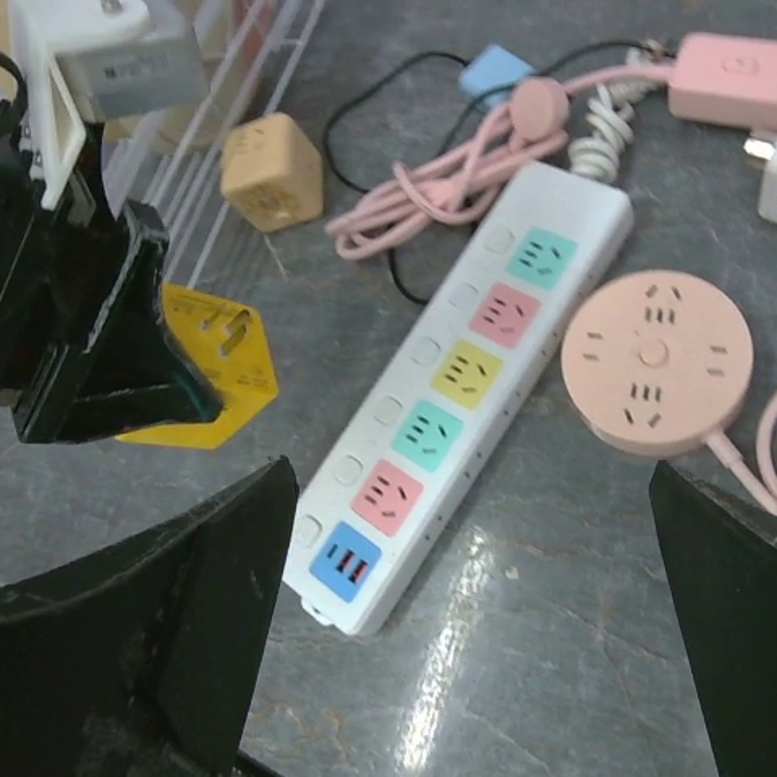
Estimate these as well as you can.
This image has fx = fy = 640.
Q1. Compared with the right side of the image, does the left side show less or more of the yellow cube socket adapter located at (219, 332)?
A) more
B) less
A1. A) more

Q2. If a tool must reach the yellow cube socket adapter from the side facing the blue USB block located at (496, 68), is that right or left, from the camera's view?
A) left
B) right
A2. B) right

